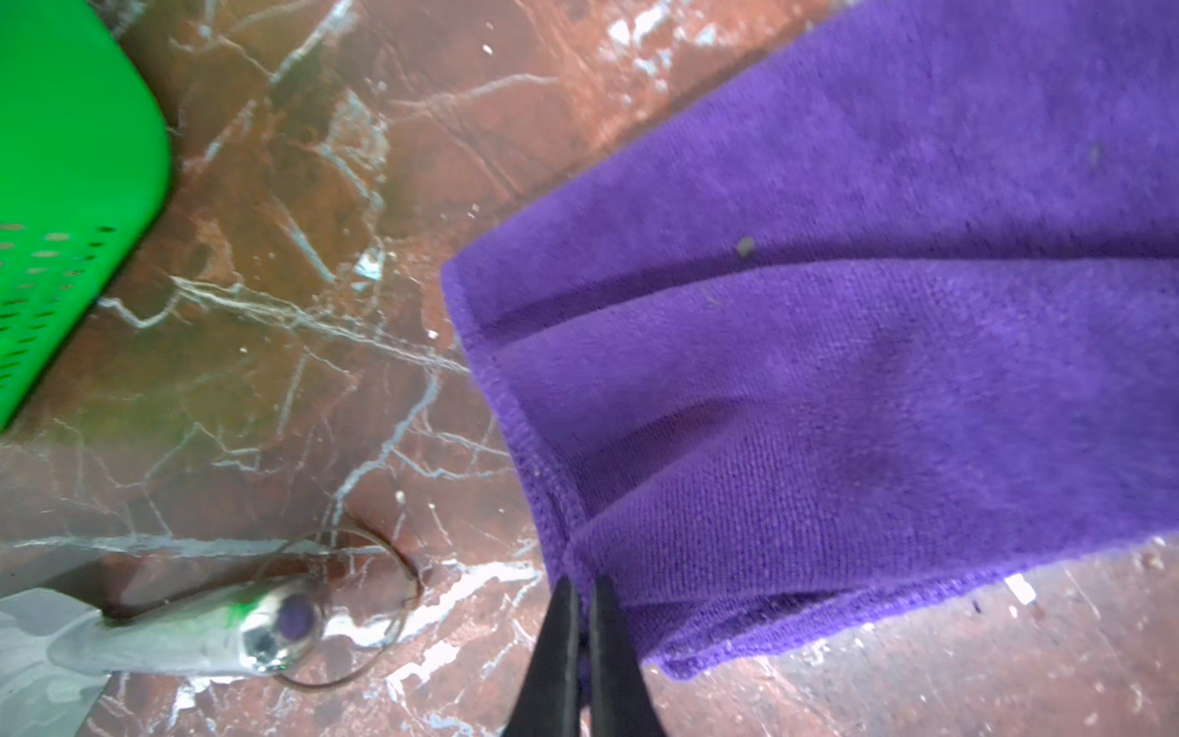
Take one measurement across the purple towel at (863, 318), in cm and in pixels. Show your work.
True size ~ 14.1 cm
Endpoints: (781, 52), (950, 596)
Size in pixels = sqrt((950 - 781)**2 + (596 - 52)**2) = 570 px
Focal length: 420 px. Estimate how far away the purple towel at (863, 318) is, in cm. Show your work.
Depth = focal length * true size / size in pixels = 420 * 14.1 / 570 = 10.4 cm
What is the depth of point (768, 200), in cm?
11.3
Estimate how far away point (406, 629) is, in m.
0.158
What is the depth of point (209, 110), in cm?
15.7
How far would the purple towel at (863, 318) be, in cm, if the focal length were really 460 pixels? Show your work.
Depth = focal length * true size / size in pixels = 460 * 14.1 / 570 = 11.4 cm
